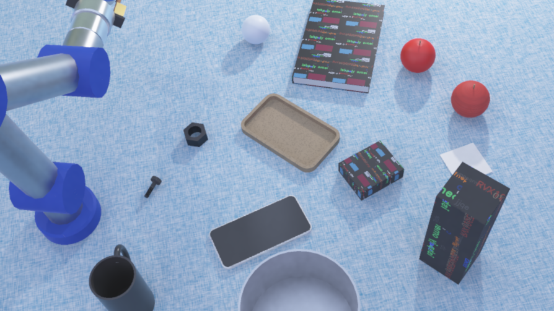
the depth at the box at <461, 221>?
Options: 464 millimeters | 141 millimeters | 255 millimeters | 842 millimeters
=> 842 millimeters
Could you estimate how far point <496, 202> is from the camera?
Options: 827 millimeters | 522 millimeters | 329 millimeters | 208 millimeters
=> 827 millimeters
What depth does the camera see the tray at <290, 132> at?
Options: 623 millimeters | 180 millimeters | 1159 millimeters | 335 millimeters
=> 1159 millimeters
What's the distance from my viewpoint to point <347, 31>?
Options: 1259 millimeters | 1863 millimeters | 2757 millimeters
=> 1259 millimeters
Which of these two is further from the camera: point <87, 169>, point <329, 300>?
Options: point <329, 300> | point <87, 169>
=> point <87, 169>
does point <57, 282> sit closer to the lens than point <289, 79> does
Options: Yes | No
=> Yes
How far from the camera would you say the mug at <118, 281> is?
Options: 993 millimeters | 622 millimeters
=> 993 millimeters
